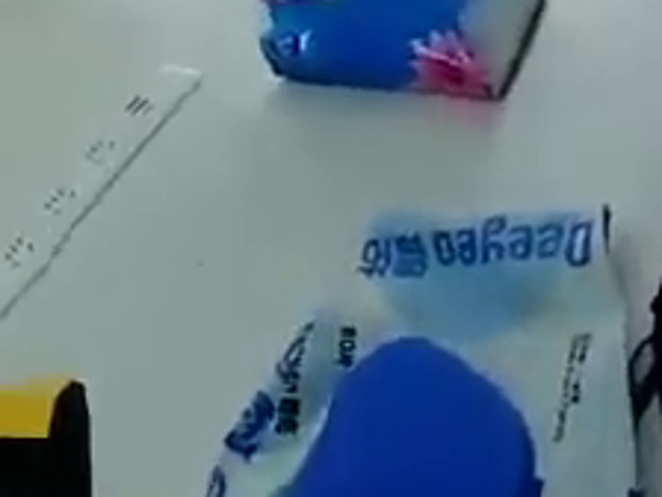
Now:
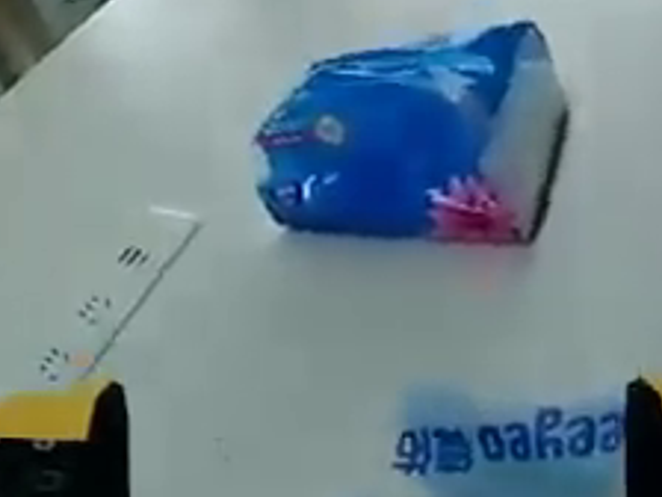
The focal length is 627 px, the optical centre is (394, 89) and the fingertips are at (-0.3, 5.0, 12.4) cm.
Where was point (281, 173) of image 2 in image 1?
[282, 26]
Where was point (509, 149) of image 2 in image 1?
[488, 12]
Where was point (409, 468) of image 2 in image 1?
[370, 272]
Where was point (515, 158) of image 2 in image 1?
[492, 22]
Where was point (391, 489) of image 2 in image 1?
[353, 292]
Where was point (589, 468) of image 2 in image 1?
[526, 272]
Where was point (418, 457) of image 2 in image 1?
[379, 262]
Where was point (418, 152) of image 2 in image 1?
[405, 9]
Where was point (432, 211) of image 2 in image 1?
[414, 62]
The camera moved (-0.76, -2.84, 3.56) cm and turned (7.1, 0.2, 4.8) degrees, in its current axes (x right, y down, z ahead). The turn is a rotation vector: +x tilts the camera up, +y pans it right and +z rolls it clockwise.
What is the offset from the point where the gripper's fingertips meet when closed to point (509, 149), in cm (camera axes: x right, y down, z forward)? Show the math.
In image 1: (488, 12)
Lens distortion: small
With the camera's turn undone = (488, 12) rotated by (-7.1, -0.2, -4.8) degrees = (482, 83)
Disparity in y = 83 − 149 = -66 px
Pixels from centre = 83 − 89 = -6 px
Depth = (focal length × move down − pixels from centre × move ahead) ÷ disparity = (627 × (-2.84) − (-6) × 3.56) ÷ (-66) = (-1780.68 − (-21.36)) ÷ (-66) = -1759.32 ÷ (-66) = 26.7 cm
Right of the camera = (x − centre x) × depth ÷ focal length = (509 − 394) × 26.7 ÷ 627 = 4.9 cm
Down from the camera = (y − centre y) × depth ÷ focal length = (149 − 89) × 26.7 ÷ 627 = 2.6 cm
From the fingertips = (right, down, depth) − fingertips = (4.9, 2.6, 26.7) − (-0.3, 5.0, 12.4) = (5.2, -2.4, 14.3) cm
Between the fingers? no
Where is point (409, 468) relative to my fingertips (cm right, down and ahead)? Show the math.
In image 1: (370, 272)
Lens distortion: too large to triangulate
Depth by eye ≈ 17.6 cm
Right of the camera ≈ 0.5 cm
Down from the camera ≈ 12.2 cm
From the fingertips = (right, down, depth) − fingertips = (0.5, 12.2, 17.6) − (-0.3, 5.0, 12.4) = (0.8, 7.2, 5.2) cm
Between the fingers? no
